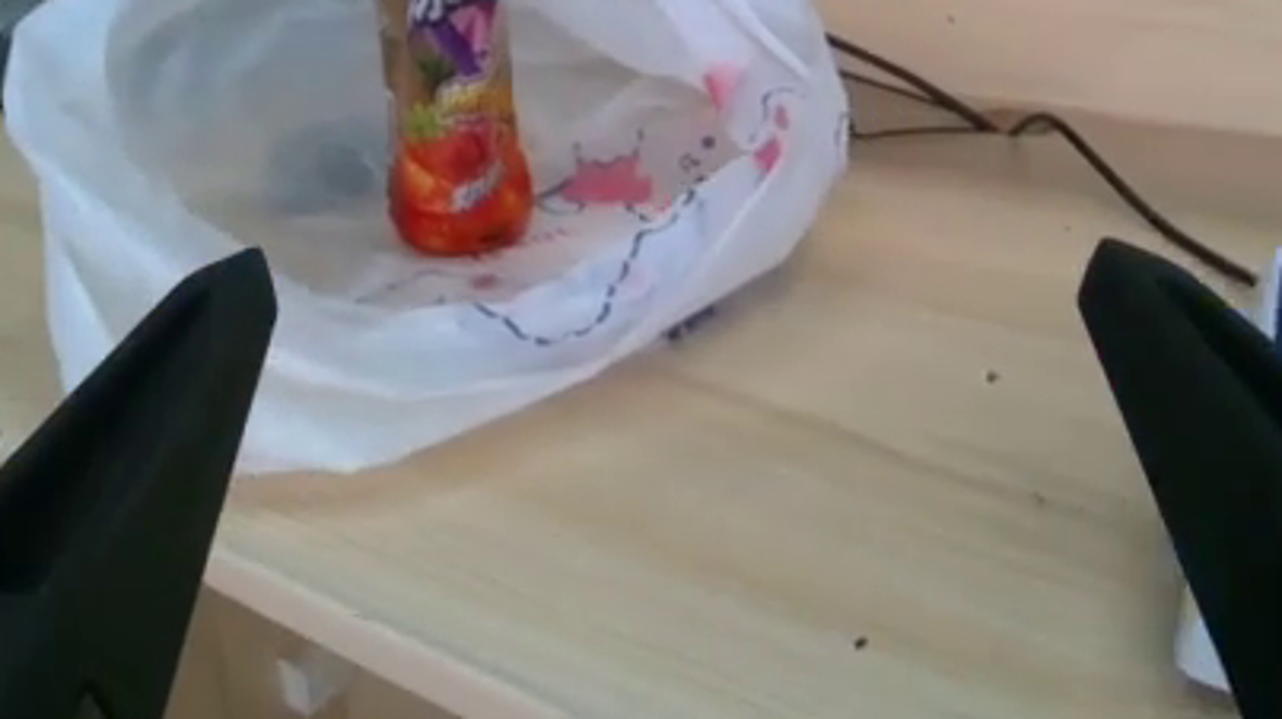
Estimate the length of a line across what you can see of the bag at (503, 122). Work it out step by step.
Actual span ~ 31.8 cm
Edge pixels: (43, 216), (828, 56)
Span in the image = sqrt((828 - 43)**2 + (216 - 56)**2) = 801 px
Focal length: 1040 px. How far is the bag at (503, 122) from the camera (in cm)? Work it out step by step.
Distance = focal length * actual span / span in the image = 1040 * 31.8 / 801 = 41.3 cm
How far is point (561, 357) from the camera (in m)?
0.354
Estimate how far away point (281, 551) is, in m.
0.306
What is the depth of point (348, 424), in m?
0.325
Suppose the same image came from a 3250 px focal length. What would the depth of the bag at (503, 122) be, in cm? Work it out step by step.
Distance = focal length * actual span / span in the image = 3250 * 31.8 / 801 = 129.0 cm
